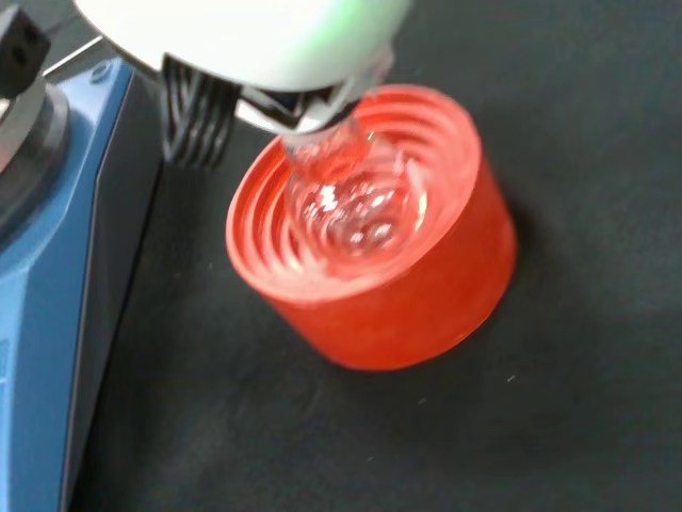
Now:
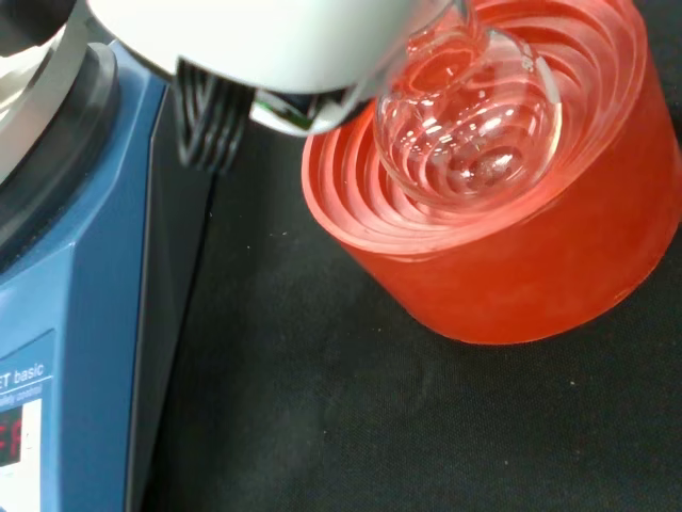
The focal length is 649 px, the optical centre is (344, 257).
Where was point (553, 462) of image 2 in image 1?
[402, 459]
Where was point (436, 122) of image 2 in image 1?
[333, 198]
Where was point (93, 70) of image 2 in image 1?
[48, 116]
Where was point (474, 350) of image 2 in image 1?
[355, 372]
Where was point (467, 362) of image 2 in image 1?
[348, 381]
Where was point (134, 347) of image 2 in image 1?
[75, 358]
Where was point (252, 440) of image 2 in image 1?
[172, 439]
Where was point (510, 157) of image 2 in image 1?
[390, 225]
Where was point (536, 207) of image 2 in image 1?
[396, 274]
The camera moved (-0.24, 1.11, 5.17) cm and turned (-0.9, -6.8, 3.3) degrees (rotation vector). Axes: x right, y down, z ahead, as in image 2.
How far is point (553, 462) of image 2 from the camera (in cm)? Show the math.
Match in image 1: (402, 459)
Lens distortion: small
With the camera's turn undone = (402, 459) rotated by (0.9, 6.8, -3.3) degrees = (492, 446)
Disparity in x = 492 - 553 = -61 px
Pixels from centre = 492 - 344 = 148 px
Depth = (focal length * move right - pixels from centre * move ahead) / disparity = (649 * (-0.24) - 148 * 5.17) / (-61) = (-155.76 - 765.16) / (-61) = -920.92 / (-61) = 15.1 cm
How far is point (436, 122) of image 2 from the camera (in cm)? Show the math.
Match in image 1: (333, 198)
Lens distortion: small
With the camera's turn undone = (333, 198) rotated by (0.9, 6.8, -3.3) degrees = (407, 186)
Disparity in y = 186 - 122 = 64 px
Pixels from centre = 186 - 257 = -71 px
Depth = (focal length * move down - pixels from centre * move ahead) / disparity = (649 * 1.11 - (-71) * 5.17) / 64 = (720.39 - (-367.07)) / 64 = 1087.46 / 64 = 17.0 cm
